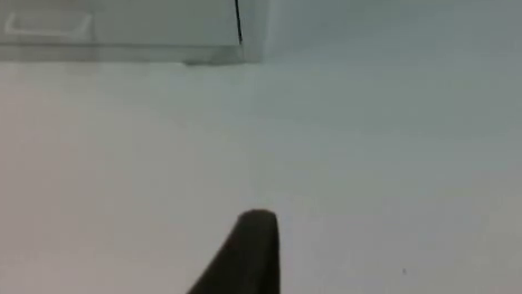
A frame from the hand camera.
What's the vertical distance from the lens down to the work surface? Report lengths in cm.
40.9 centimeters
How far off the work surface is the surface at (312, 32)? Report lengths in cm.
0.0 centimeters
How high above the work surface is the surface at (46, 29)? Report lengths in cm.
3.7 centimeters
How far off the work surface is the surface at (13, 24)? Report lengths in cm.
4.2 centimeters
